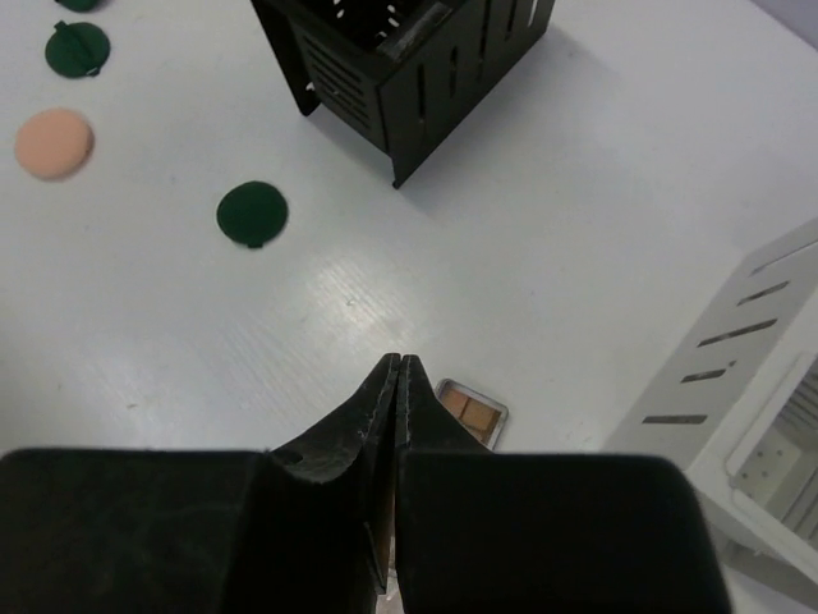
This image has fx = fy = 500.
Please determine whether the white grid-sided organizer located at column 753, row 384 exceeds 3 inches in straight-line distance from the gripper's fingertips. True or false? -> true
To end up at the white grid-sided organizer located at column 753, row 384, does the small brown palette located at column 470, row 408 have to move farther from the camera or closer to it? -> closer
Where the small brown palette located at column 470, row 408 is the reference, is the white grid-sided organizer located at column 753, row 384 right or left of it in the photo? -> right
